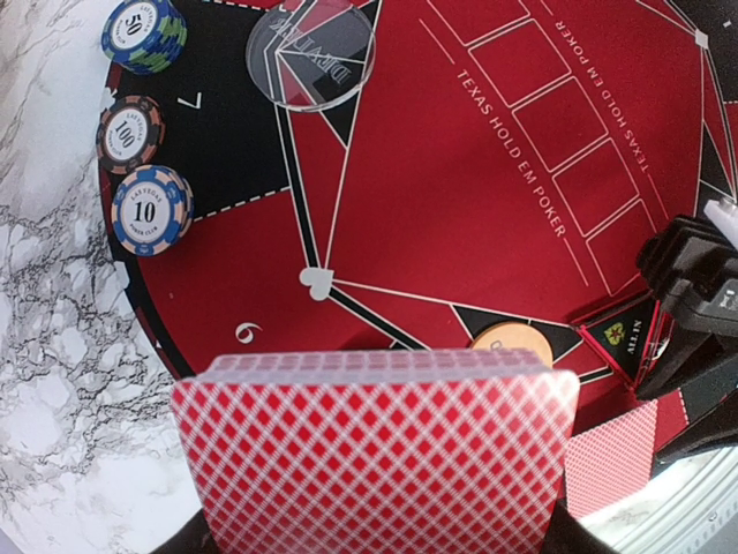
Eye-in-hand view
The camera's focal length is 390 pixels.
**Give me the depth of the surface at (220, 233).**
17.4 cm

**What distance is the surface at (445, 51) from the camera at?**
16.2 cm

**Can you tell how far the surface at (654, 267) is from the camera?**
9.8 cm

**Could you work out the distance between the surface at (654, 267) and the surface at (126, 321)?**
23.7 cm

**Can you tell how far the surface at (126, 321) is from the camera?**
18.1 cm

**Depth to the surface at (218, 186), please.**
17.0 cm

